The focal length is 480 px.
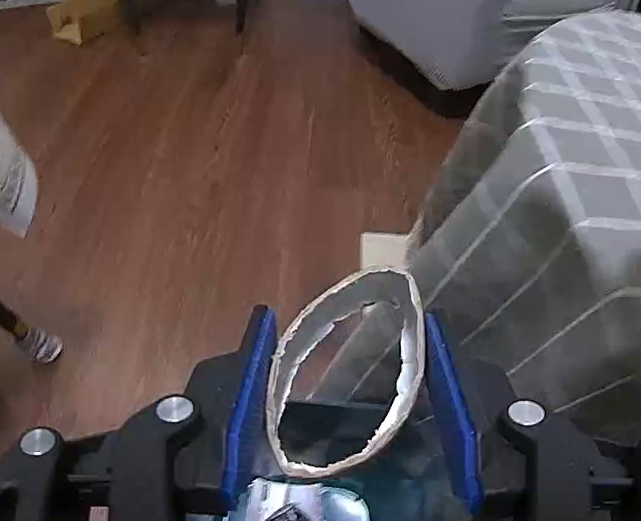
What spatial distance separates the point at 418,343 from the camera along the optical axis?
12.5 centimetres

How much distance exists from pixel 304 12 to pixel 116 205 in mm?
949

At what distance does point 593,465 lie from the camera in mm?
67

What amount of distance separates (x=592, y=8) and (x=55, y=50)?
159.4cm

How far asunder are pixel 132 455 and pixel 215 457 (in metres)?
0.01

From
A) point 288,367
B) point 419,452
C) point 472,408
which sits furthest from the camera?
point 419,452

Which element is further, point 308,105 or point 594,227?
point 308,105

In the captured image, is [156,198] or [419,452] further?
[156,198]

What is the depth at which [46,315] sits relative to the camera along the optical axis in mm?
703

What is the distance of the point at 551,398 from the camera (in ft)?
0.59

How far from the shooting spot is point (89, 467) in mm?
70

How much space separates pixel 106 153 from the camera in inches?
37.37

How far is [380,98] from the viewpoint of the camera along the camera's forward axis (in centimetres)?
110.3

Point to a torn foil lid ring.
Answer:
[415,353]

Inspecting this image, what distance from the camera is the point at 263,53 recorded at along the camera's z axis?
1.22 meters

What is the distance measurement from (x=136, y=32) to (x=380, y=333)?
4.062 ft

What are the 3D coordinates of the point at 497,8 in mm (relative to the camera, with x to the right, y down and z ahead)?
(349, -490, 794)

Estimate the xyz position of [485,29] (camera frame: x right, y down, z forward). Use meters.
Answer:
(0.329, -0.455, 0.829)
